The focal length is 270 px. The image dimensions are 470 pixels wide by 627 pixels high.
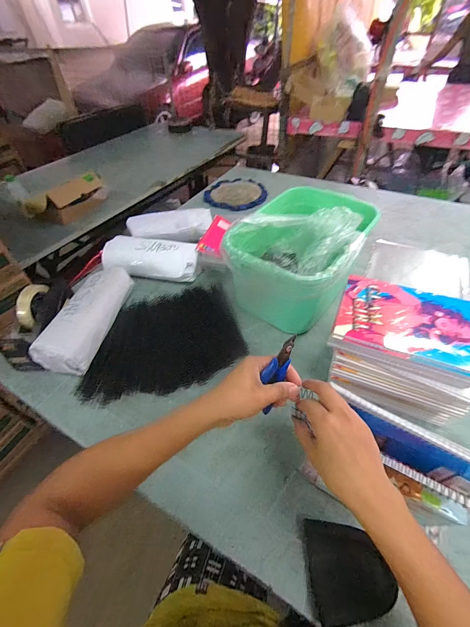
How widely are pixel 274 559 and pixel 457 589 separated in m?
0.23

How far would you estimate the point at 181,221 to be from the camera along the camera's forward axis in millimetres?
839

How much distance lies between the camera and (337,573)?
0.35 m

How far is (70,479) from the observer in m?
0.28

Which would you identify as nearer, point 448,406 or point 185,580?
point 448,406

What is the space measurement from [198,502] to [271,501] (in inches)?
4.53

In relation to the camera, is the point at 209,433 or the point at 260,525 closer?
the point at 260,525

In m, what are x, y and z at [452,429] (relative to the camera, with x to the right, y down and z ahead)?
(0.383, 0.204, 0.476)

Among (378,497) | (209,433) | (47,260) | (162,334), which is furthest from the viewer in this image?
(47,260)

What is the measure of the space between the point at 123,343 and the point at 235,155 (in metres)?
2.27

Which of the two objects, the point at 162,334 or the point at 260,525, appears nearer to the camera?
the point at 260,525

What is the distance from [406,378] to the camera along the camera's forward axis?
16.86 inches

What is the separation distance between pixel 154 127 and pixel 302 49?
1268mm

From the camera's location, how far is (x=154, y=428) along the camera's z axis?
0.30 m

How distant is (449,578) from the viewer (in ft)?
0.75

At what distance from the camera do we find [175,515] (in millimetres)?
420

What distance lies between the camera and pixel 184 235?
0.86 metres

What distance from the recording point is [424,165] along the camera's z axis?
2.02 metres

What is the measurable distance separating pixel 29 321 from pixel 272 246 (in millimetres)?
603

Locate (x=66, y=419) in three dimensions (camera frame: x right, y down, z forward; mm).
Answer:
(-328, 206, 527)

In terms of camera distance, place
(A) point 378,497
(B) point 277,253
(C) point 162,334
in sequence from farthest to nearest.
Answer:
(B) point 277,253
(C) point 162,334
(A) point 378,497

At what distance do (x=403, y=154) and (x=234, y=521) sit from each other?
2.66 m

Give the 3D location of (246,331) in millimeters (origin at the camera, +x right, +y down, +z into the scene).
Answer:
(26, 41, 637)
